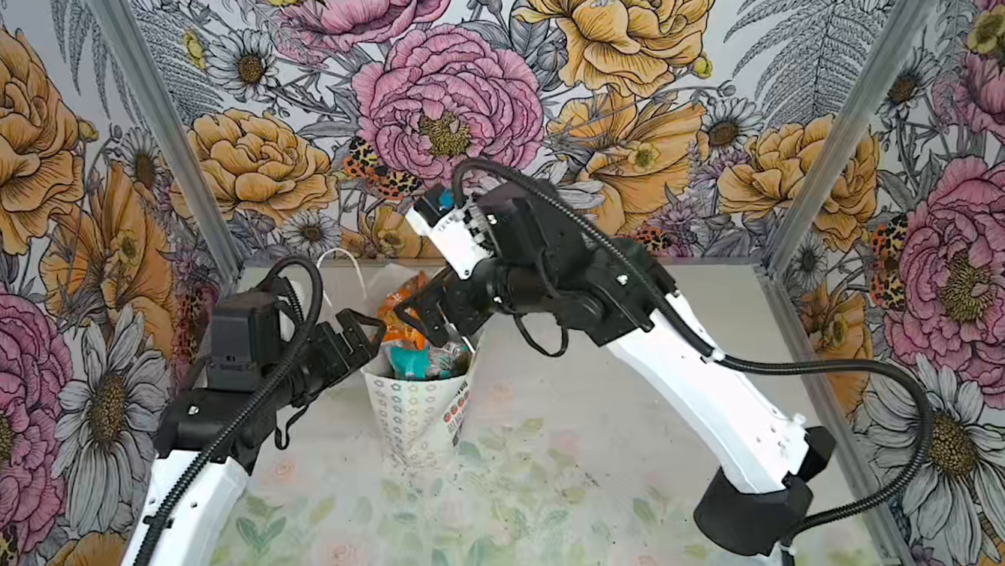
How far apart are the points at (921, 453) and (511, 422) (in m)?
0.60
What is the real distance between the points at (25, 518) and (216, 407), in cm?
43.5
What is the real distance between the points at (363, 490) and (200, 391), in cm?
43.1
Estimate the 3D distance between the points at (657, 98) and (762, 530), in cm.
75.3
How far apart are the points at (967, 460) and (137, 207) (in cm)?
131.3
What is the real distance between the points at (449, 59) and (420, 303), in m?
0.55
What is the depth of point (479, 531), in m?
0.88
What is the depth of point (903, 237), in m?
0.91
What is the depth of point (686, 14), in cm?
89.0
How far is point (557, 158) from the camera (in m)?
1.08
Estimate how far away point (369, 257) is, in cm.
129.0
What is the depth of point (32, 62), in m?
0.72
